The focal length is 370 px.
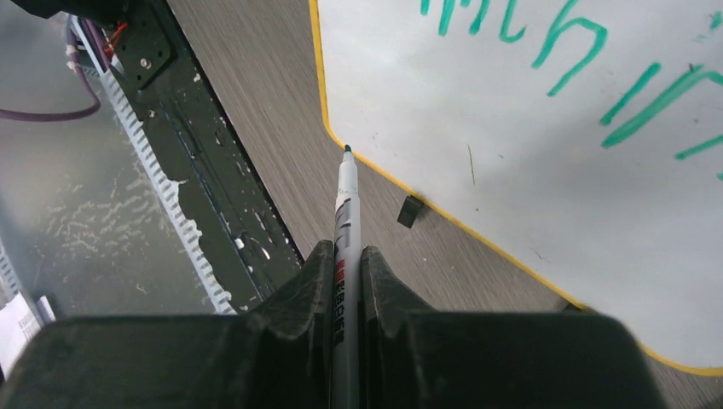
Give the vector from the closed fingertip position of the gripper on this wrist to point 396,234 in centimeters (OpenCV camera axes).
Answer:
(3.8, 0.4, 17.2)

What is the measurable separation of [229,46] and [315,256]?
0.318 metres

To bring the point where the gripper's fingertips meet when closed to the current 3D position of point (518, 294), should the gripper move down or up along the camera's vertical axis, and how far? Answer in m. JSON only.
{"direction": "down", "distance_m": 0.049}

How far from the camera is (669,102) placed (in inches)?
4.90

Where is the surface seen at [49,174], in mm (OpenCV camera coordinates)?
(-419, -48, 498)

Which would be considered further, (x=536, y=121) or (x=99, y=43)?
(x=99, y=43)

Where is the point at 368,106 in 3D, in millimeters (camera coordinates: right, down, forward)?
(8, -69, 247)

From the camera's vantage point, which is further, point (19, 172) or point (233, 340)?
point (19, 172)

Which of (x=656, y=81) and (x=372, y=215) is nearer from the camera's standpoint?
(x=656, y=81)

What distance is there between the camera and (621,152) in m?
0.151

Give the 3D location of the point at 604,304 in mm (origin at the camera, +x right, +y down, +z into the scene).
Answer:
(154, 59, 227)

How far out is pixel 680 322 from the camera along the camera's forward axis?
0.196 m

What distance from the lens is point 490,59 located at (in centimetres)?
16.0

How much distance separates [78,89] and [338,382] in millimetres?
535

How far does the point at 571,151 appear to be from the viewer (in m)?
0.167

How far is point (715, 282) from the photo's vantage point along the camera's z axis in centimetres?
16.7

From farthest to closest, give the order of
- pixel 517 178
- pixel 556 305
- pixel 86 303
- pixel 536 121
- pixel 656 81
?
pixel 86 303
pixel 556 305
pixel 517 178
pixel 536 121
pixel 656 81

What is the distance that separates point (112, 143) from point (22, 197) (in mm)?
219

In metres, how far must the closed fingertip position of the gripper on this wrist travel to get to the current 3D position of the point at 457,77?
0.103

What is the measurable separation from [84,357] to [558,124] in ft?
0.589

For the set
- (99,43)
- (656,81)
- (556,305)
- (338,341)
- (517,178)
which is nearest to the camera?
(338,341)

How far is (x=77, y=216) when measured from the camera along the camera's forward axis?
48.4 cm

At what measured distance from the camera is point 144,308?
455 millimetres

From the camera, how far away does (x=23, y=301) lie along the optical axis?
551 millimetres

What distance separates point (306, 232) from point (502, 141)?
8.44 inches

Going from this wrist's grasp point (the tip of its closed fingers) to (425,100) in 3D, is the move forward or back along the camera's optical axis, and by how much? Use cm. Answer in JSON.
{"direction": "forward", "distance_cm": 6.0}

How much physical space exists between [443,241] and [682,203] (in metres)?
0.170
